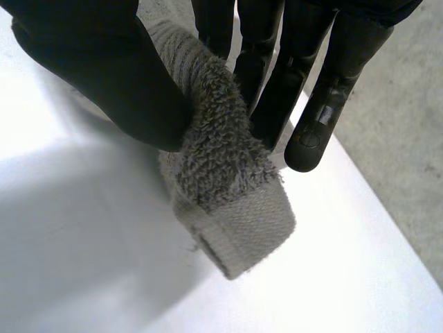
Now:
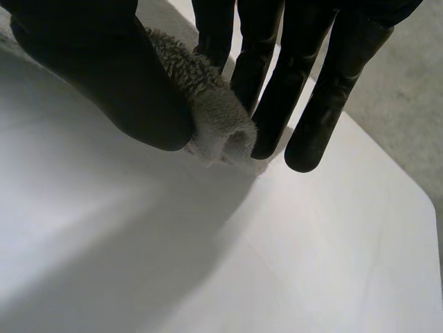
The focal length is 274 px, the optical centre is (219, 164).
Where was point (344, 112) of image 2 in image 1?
[359, 172]
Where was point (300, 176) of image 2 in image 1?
[313, 272]
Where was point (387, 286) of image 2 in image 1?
out of view
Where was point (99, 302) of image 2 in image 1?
out of view
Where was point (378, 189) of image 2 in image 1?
[398, 287]
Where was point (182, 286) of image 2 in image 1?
out of view
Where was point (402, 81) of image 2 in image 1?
[435, 153]
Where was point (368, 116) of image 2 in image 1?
[386, 184]
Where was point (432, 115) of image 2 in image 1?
out of view
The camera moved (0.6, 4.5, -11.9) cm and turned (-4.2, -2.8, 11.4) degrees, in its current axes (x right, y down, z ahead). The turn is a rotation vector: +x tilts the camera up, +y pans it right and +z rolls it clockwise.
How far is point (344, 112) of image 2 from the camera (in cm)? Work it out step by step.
Same point in image 1: (359, 172)
Lens distortion: small
Without the rotation = (359, 172) rotated by (4.2, 2.8, -11.4) degrees = (374, 122)
Disparity in x = 374 − 344 = 30 px
Pixels from centre = 374 − 219 = 155 px
Depth = (focal length × move right − pixels from centre × move ahead) / disparity = (274 × 0.6 − 155 × (-11.9)) / 30 = (164.4 − (-1844.5)) / 30 = 2008.9 / 30 = 67.0 cm
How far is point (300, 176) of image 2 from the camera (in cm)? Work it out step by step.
Same point in image 1: (313, 272)
Lens distortion: small
Without the rotation = (313, 272) rotated by (4.2, 2.8, -11.4) degrees = (343, 230)
Disparity in y = 230 − 176 = 54 px
Pixels from centre = 230 − 164 = 66 px
Depth = (focal length × move down − pixels from centre × move ahead) / disparity = (274 × 4.5 − 66 × (-11.9)) / 54 = (1233 − (-785.4)) / 54 = 2018.4 / 54 = 37.4 cm
